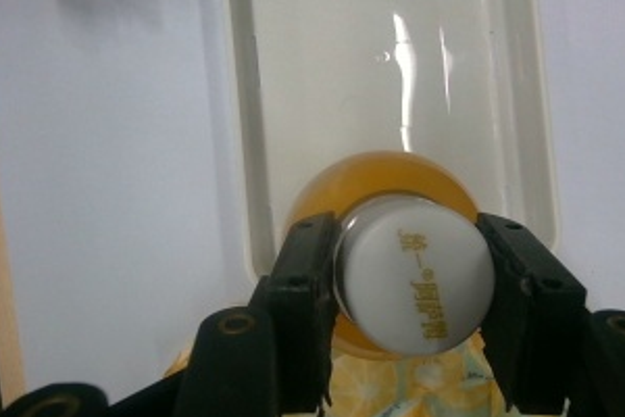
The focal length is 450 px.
A gripper closing on the white cap @ 413,261 needs an opening of about 31 millimetres.
The distance between the lens and the white cap @ 413,261 is 88 millimetres.
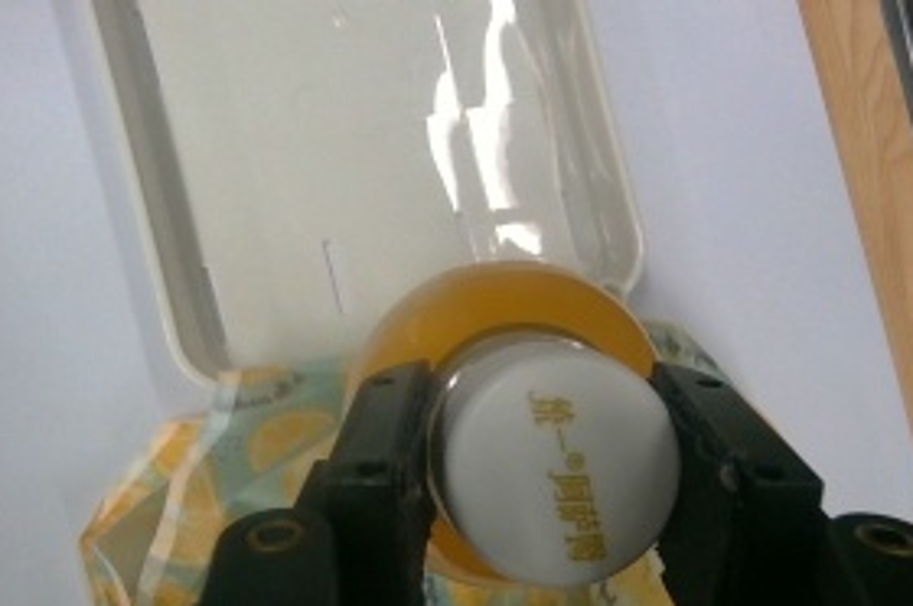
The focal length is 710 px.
The distance between the lens and the white cap @ 559,461 is 88 millimetres.
